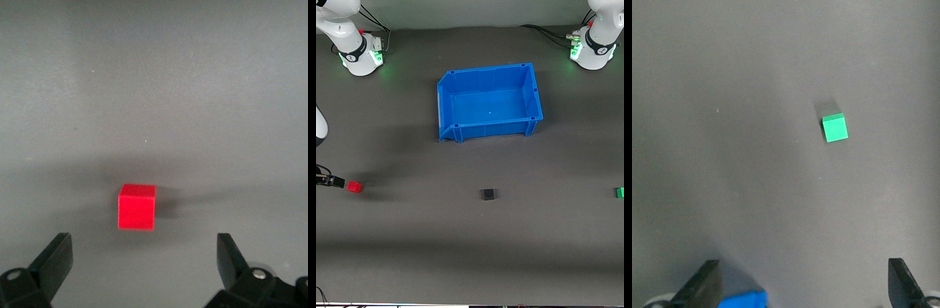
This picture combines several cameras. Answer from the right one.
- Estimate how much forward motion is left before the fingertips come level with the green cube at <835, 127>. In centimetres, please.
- approximately 30.6 centimeters
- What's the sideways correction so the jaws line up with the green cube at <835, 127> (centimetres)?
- right: 2.9 centimeters
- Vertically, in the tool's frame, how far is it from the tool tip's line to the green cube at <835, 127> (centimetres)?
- up: 10.4 centimeters
